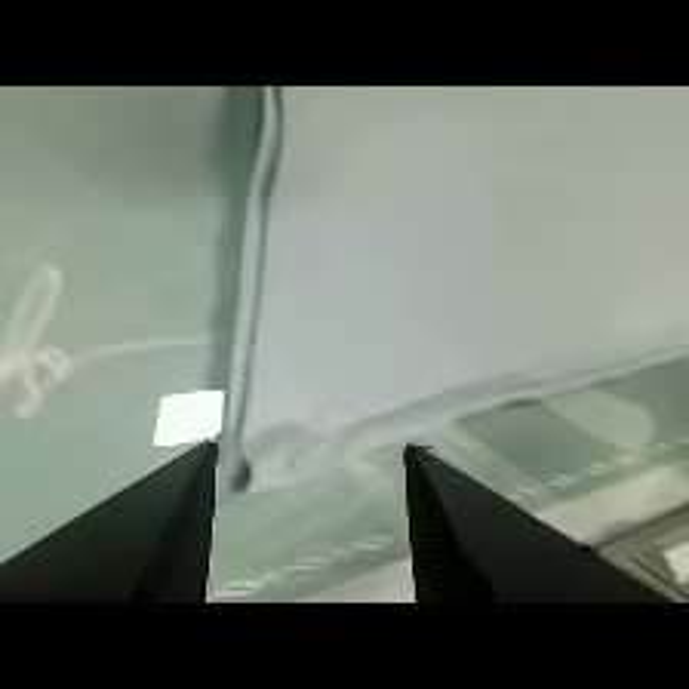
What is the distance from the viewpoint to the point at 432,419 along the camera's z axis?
0.314m

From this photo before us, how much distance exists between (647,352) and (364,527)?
0.632 feet

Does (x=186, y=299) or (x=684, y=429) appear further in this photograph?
(x=684, y=429)

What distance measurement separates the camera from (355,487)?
0.302 m

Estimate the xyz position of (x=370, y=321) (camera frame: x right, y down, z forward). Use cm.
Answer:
(1.8, -1.3, 26.6)

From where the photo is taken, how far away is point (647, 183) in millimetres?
327

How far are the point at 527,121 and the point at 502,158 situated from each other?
0.016 metres

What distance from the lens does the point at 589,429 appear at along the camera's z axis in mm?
401

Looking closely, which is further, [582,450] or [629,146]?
[582,450]

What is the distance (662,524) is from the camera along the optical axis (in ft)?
1.724

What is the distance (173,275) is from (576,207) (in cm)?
18.0

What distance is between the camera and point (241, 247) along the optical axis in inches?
8.74

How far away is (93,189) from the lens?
0.190 meters

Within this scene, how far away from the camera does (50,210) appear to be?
0.609 feet

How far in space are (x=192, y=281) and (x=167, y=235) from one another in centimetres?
1.6

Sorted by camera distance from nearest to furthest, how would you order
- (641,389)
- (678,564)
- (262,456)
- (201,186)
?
1. (201,186)
2. (262,456)
3. (641,389)
4. (678,564)

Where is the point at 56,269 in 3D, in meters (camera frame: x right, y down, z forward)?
(-0.069, -0.023, 0.192)

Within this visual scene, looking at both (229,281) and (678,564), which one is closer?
(229,281)

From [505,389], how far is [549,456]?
0.074 metres

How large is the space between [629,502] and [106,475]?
37.3 centimetres

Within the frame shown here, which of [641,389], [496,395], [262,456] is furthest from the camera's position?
[641,389]

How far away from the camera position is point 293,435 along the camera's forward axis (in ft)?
0.879

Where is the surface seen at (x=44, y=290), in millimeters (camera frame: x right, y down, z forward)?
(-72, -17, 193)
